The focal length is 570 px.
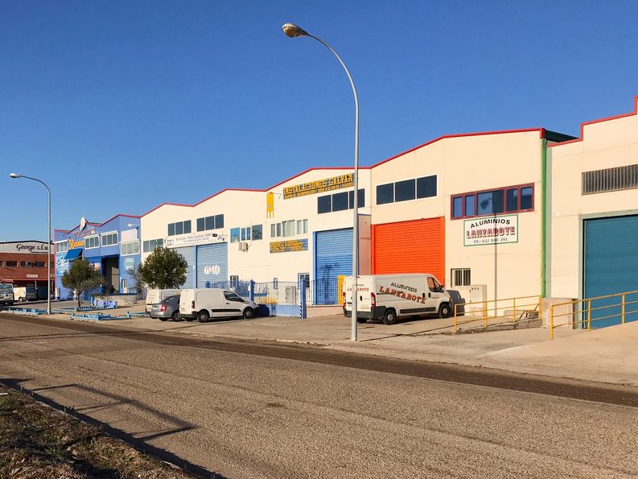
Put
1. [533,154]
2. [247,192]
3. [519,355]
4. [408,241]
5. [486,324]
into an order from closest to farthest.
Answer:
[519,355] < [486,324] < [533,154] < [408,241] < [247,192]

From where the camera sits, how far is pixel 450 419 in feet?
25.3

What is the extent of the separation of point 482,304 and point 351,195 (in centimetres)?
1275

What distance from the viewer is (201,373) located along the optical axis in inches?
479

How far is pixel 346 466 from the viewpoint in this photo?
576cm

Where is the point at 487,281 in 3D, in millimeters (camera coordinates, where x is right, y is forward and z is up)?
(8485, 28642, -2101)

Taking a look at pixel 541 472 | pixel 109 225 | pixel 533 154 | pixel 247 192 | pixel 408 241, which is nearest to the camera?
pixel 541 472

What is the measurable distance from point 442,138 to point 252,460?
27177 mm

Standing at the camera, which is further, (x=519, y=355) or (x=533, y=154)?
(x=533, y=154)

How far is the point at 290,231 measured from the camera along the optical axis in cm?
4267

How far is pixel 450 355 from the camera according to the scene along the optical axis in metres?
15.7

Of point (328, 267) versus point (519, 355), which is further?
point (328, 267)

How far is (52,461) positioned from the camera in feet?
18.1

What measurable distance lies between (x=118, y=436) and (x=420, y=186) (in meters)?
27.4

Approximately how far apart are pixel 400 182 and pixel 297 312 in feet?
32.1

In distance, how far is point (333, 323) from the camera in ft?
91.4

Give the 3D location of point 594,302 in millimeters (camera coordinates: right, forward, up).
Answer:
(11687, 24149, -2665)

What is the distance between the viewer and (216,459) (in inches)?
241

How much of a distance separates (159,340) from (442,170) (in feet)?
58.4

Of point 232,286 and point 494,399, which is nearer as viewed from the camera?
point 494,399

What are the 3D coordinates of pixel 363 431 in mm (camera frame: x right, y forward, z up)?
(547, 7074, -2376)

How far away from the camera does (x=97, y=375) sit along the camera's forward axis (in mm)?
12041

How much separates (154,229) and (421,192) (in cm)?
3519
